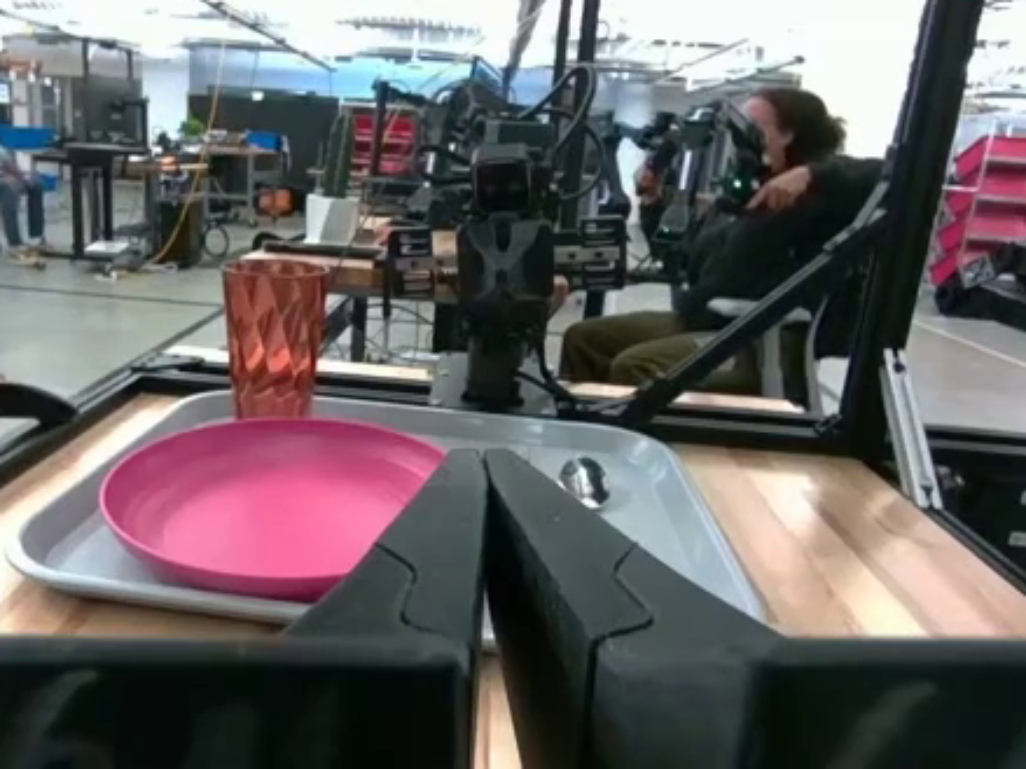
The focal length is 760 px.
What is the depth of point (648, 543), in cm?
54.5
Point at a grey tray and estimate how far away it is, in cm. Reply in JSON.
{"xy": [68, 543], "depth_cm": 48.8}
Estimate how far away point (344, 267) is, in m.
1.815
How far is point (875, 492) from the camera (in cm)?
66.5
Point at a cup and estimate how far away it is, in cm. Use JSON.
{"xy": [269, 288], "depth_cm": 61.8}
